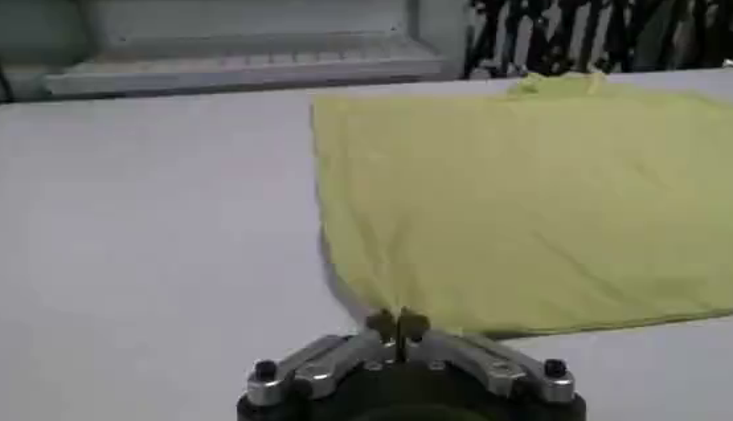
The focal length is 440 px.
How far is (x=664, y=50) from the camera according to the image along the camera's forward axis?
130.2 centimetres

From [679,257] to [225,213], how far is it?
1.028 feet

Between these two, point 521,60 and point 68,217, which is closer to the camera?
point 68,217

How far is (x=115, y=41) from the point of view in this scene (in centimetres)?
124.0

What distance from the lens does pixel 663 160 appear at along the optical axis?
15.92 inches

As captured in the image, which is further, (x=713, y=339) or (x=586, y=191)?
(x=586, y=191)

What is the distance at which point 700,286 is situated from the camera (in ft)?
0.825

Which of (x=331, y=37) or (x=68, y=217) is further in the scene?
(x=331, y=37)

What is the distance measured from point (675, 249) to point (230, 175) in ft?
1.128

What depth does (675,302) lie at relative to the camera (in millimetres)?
240

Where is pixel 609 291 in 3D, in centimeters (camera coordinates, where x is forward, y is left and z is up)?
(24.8, -14.0, -4.7)

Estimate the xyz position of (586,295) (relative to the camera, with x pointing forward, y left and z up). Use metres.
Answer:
(0.247, -0.126, -0.049)

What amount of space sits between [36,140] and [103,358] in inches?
14.16

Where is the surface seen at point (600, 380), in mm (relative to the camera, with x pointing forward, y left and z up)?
(199, -108, -79)

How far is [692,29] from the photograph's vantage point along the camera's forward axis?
1.292 metres

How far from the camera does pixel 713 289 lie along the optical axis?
24.9 centimetres

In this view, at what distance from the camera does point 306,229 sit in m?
0.312

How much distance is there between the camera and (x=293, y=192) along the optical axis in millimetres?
360

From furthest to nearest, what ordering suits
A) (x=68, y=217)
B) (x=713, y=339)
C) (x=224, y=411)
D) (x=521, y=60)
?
(x=521, y=60) → (x=68, y=217) → (x=713, y=339) → (x=224, y=411)

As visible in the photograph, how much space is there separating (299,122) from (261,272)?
271 mm

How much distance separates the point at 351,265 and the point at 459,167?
17.1cm

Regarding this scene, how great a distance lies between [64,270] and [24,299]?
0.090ft

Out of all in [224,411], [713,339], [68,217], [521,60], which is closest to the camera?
[224,411]
